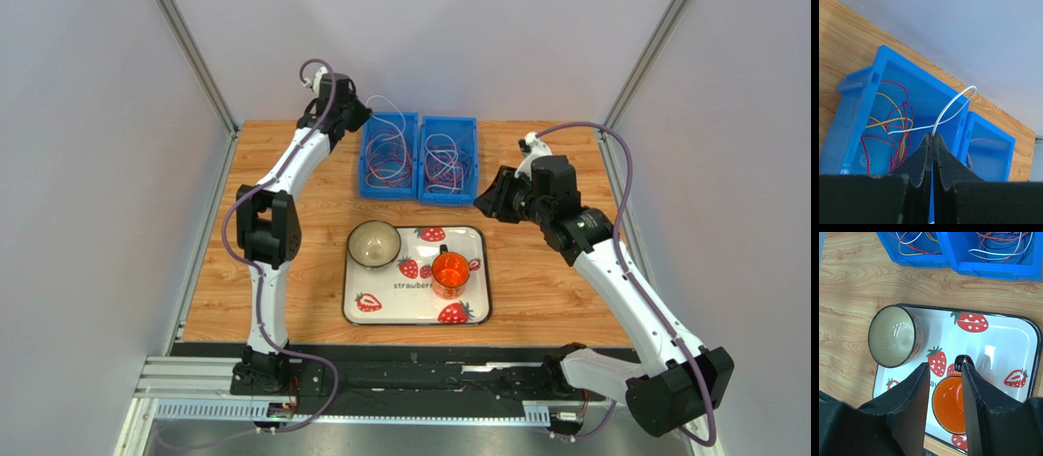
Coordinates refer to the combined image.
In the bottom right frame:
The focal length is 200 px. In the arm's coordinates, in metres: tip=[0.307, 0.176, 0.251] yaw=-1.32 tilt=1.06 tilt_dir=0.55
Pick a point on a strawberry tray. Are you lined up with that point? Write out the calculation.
Strawberry tray: at (1011, 348)
Spot straight below the gripper: (1010, 364)
Error right in the image ≈ 0.004 m
Error up in the image ≈ 0.027 m
Image right, in the arm's axes = (cos(yaw), sin(yaw)) = (cos(-1.32), sin(-1.32)) = (0.248, -0.969)
Image up, in the arm's axes = (-sin(yaw), cos(yaw)) = (0.969, 0.248)
Move = error right × image right + error up × image up = 0.004 × (0.248, -0.969) + 0.027 × (0.969, 0.248) = (0.027, 0.003) m
New position = tip + move = (0.307, 0.176) + (0.027, 0.003) = (0.334, 0.179) m
Distance to move = √(0.027² + 0.003²) = 0.027 m
Lined up (within 0.02 m)? 0.027 ≥ 0.02, so no
